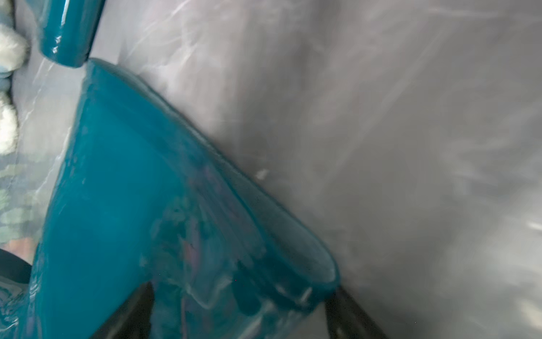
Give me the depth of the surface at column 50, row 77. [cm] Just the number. 21.5
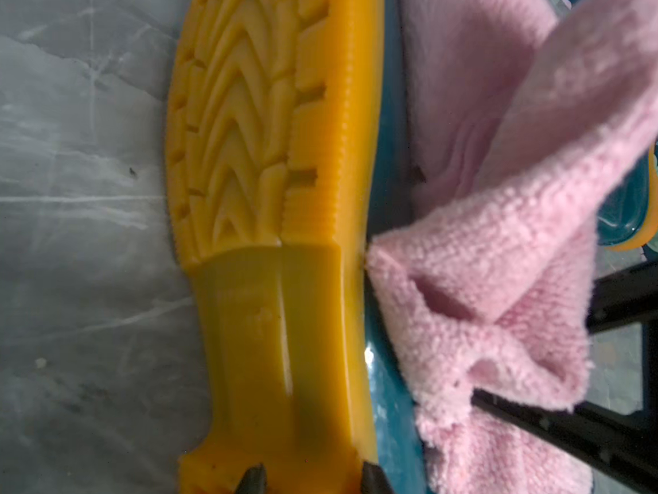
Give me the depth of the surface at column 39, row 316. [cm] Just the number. 10.3
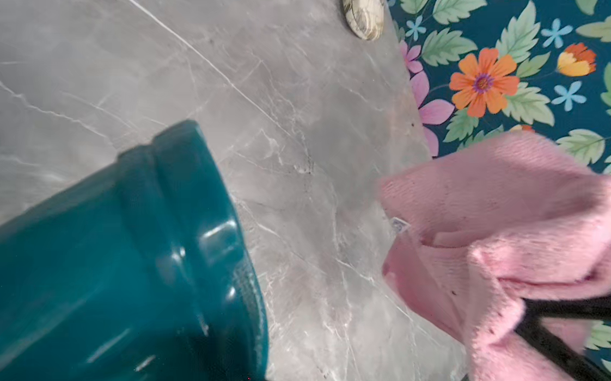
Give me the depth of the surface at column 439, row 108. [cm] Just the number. 60.3
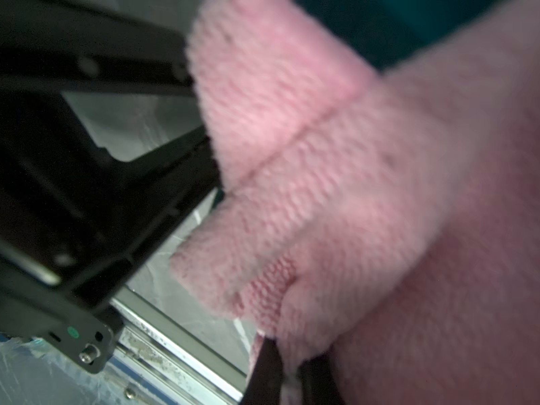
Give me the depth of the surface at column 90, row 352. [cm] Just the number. 17.7
